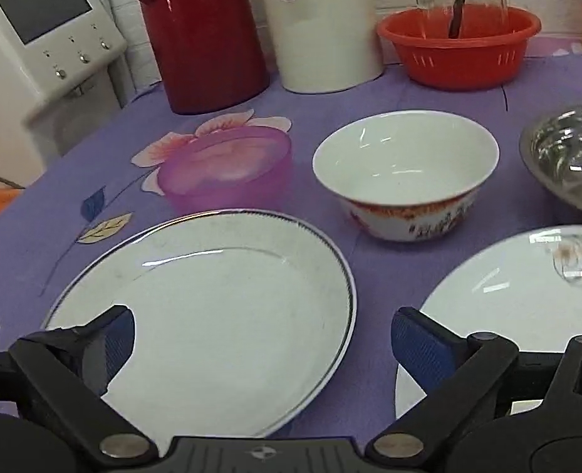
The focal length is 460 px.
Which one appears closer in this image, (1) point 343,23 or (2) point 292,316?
(2) point 292,316

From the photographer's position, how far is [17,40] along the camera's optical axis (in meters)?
0.51

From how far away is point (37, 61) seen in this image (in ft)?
1.77

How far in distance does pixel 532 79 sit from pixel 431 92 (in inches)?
4.73

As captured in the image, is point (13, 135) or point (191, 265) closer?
point (191, 265)

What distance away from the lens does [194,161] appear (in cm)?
36.3

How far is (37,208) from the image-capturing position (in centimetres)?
42.9

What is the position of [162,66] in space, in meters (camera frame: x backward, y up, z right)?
(-0.548, 0.214, -0.162)

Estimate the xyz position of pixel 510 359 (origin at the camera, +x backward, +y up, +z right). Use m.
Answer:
(-0.083, -0.025, 0.043)

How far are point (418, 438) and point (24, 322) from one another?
31.3 cm

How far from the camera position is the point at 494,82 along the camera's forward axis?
1.427 ft

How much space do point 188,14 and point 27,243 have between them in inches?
12.55

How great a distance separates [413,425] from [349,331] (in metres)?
0.14

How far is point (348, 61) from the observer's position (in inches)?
19.42

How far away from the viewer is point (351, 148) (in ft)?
1.02

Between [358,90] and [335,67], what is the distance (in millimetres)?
36

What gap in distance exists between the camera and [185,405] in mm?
218

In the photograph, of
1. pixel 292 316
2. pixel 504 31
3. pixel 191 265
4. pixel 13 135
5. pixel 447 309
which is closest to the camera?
pixel 447 309

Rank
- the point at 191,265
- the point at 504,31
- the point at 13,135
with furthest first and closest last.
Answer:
the point at 13,135
the point at 504,31
the point at 191,265

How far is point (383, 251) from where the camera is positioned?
11.29 inches

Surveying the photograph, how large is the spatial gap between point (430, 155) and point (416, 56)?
189 mm

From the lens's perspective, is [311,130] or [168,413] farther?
[311,130]

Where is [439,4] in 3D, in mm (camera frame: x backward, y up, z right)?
(-435, 243, 162)
